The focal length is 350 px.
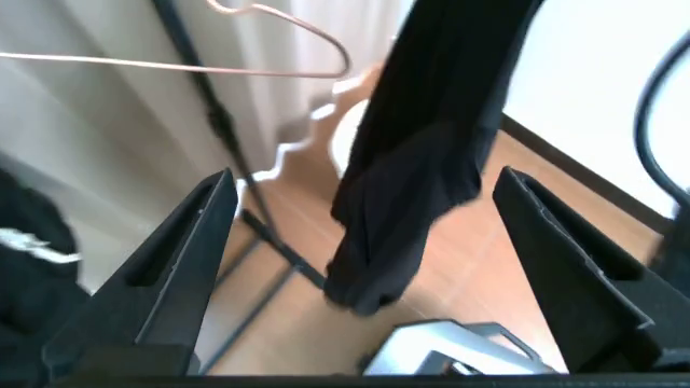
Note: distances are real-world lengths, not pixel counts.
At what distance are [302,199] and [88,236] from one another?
0.659m

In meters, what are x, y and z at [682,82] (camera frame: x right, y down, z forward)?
(0.892, -0.288, 0.909)

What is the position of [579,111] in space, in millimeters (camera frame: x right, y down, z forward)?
(786, -269, 1145)

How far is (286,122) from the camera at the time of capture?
3.814 ft

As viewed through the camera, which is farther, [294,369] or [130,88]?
[294,369]

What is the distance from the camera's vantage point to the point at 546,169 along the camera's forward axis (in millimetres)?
1356

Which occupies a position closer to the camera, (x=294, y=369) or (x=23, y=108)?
(x=23, y=108)

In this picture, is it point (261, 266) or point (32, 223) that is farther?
point (261, 266)

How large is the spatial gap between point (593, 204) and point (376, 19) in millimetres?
1044

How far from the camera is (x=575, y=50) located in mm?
1012

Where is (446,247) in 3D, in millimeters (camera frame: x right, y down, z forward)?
(369, 187, 1217)

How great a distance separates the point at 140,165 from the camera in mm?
762

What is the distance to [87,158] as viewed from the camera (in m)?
0.632

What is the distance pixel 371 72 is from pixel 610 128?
87.4cm

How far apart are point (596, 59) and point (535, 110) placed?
27.5 centimetres

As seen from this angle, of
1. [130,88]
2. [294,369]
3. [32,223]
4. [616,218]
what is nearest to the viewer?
[32,223]

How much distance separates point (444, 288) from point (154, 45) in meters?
1.036

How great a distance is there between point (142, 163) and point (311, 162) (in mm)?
657

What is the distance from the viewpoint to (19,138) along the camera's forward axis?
0.504 meters

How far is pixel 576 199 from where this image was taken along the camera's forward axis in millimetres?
1313

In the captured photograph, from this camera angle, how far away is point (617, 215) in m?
1.290

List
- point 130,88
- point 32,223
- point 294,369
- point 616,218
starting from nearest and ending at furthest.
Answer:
1. point 32,223
2. point 130,88
3. point 294,369
4. point 616,218

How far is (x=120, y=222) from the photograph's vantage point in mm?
786
